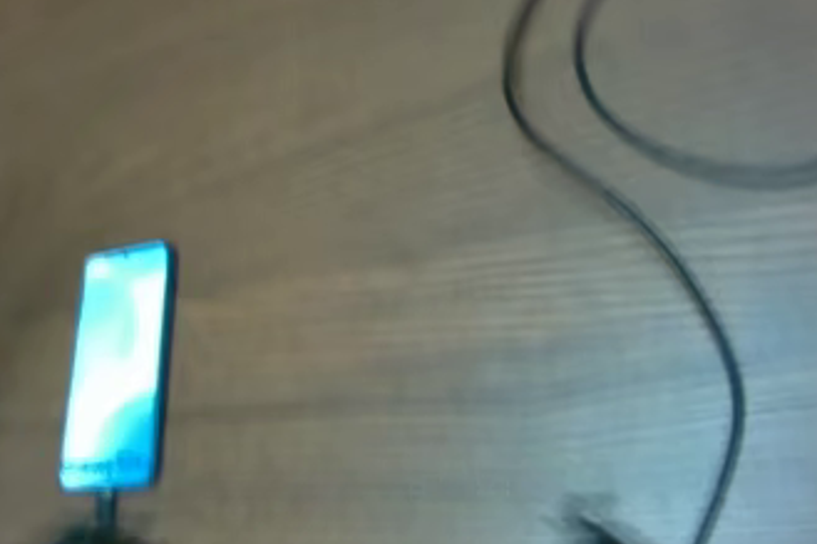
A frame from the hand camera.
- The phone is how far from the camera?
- roughly 54.4 centimeters
